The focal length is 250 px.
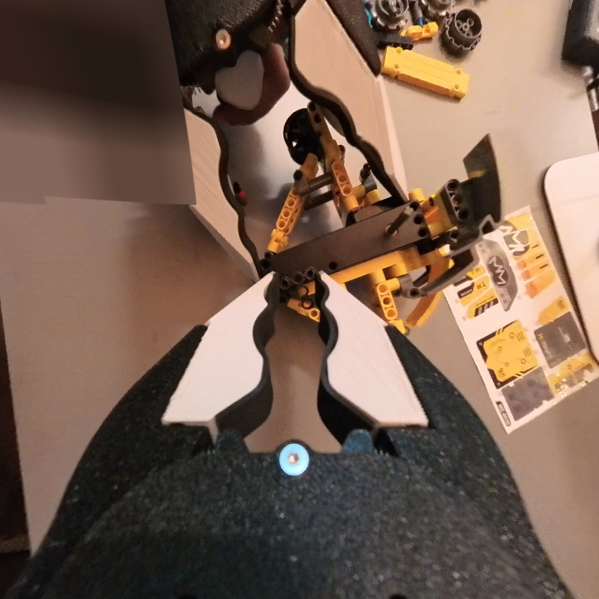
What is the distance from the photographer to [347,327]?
9.4 centimetres

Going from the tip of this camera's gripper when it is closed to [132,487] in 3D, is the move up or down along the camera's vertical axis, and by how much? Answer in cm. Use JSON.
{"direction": "down", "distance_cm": 5.3}

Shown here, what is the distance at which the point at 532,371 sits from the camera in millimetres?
251

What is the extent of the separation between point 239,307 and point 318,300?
0.143 feet

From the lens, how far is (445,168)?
249mm

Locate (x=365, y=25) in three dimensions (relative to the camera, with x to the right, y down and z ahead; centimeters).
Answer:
(2.9, -11.9, 10.9)

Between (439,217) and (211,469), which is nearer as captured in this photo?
(211,469)

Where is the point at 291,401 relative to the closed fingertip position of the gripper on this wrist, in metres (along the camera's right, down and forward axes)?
(-0.007, 0.101, 0.062)

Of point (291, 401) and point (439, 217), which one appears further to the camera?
point (291, 401)

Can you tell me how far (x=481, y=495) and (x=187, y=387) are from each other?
0.238ft

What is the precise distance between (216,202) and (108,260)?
125 millimetres

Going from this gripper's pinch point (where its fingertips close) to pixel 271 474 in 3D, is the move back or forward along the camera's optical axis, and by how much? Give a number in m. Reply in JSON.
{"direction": "back", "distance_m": 0.103}

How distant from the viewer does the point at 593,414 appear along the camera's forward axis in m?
0.258

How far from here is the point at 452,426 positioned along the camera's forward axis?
0.062 metres

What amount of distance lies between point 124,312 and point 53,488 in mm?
136

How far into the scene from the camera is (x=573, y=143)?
0.898ft

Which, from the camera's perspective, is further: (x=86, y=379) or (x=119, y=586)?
(x=86, y=379)

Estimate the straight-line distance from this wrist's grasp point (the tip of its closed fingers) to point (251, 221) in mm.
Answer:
94

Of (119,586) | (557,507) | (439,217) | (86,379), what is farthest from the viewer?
(557,507)

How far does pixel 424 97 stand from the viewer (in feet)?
0.820

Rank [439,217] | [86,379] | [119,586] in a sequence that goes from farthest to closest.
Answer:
[86,379] → [439,217] → [119,586]

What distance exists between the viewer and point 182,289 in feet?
0.677

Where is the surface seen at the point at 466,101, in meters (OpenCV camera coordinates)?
(0.171, -0.202, 0.257)

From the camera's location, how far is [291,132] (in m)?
0.174

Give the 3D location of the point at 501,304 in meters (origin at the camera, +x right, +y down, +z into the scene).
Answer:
(0.201, 0.005, 0.250)

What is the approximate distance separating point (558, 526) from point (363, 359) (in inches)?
13.68

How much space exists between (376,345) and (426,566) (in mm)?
53
